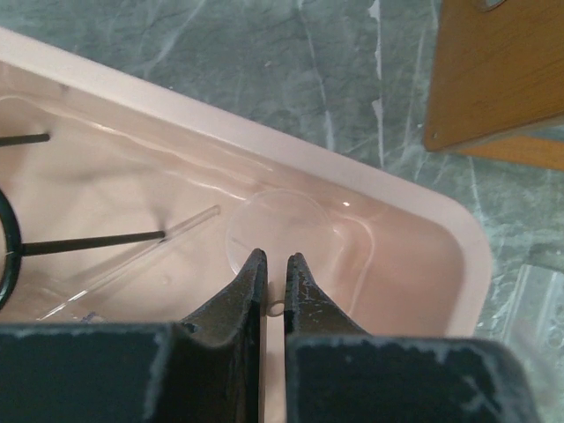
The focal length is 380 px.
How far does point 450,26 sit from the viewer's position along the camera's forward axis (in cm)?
26.4

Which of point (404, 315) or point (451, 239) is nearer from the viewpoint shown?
point (451, 239)

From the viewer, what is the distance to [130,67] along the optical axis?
0.918ft

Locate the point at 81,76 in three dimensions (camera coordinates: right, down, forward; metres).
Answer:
(-0.071, -0.048, 0.137)

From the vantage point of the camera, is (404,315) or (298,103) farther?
(298,103)

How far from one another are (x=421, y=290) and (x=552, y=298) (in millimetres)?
178

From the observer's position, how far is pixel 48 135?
0.274m

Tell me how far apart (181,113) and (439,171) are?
0.219 meters

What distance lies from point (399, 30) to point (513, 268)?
207 millimetres

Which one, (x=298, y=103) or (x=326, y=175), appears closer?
(x=326, y=175)

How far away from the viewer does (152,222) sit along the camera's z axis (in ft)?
0.921

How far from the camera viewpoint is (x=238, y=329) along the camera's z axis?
0.074 meters

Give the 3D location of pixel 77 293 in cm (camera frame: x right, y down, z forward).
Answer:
(-14.8, 6.0, 28.0)

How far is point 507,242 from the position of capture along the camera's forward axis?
0.966ft

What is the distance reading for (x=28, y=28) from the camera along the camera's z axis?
0.277 m

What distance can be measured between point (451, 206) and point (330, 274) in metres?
0.151

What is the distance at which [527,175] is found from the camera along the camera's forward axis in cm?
29.3
